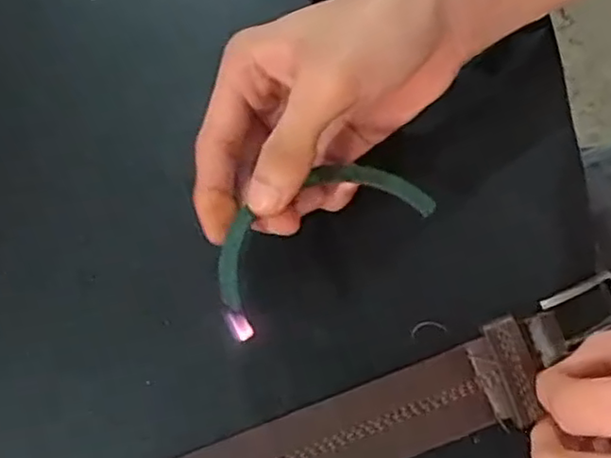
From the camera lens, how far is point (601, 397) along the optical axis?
0.20 meters

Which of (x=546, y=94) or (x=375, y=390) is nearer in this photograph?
(x=375, y=390)

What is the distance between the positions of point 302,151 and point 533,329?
119 mm

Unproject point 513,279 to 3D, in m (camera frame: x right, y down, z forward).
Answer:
(0.110, 0.027, 0.344)

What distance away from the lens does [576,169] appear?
324mm

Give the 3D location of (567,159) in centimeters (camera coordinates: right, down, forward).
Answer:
(12.9, -3.5, 32.1)

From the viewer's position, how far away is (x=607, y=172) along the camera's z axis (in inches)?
16.11

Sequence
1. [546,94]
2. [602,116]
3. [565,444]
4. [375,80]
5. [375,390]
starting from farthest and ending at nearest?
[602,116]
[546,94]
[375,390]
[375,80]
[565,444]

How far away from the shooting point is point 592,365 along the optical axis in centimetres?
23.6

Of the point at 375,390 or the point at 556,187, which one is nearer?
the point at 375,390

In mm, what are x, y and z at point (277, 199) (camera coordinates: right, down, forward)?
(-11, -11, 246)

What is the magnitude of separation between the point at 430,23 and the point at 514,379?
14.3cm

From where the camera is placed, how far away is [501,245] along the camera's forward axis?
340 mm

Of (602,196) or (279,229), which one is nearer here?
(279,229)

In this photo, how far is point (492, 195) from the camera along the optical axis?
0.33 metres

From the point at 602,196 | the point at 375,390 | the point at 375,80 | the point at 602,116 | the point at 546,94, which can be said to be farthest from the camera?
the point at 602,116

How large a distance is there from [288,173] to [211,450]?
118 mm

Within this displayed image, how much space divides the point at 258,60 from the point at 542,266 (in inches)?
7.32

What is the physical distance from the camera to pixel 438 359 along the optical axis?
0.872 ft

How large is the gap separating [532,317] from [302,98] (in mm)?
129

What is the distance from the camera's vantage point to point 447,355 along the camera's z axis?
266mm

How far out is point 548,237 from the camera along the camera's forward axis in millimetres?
336

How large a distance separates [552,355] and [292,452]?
0.370ft
